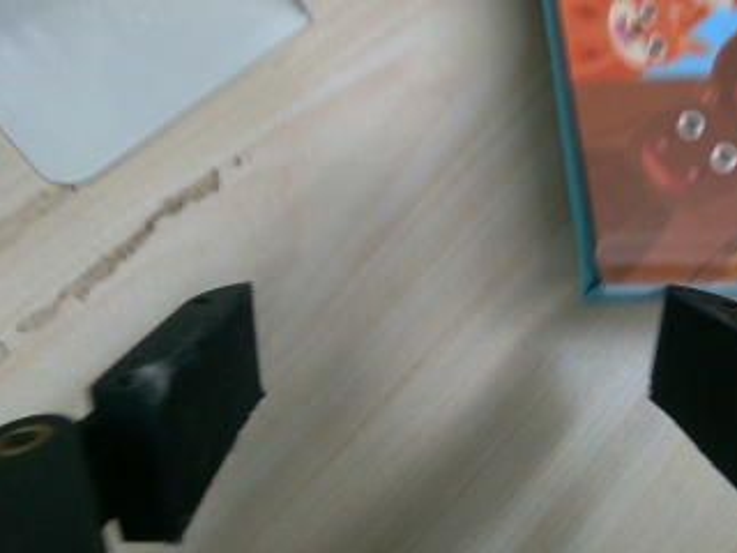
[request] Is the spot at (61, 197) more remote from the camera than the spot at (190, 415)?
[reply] Yes.
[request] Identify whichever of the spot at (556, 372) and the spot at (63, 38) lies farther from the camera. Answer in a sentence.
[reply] The spot at (63, 38) is more distant.
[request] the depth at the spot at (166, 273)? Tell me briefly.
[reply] About 13 cm.
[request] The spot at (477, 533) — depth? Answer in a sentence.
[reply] It's about 11 cm away.
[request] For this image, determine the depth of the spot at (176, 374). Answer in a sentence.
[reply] It's 7 cm away.
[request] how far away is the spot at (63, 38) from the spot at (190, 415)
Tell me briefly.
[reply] Straight line: 13 cm.
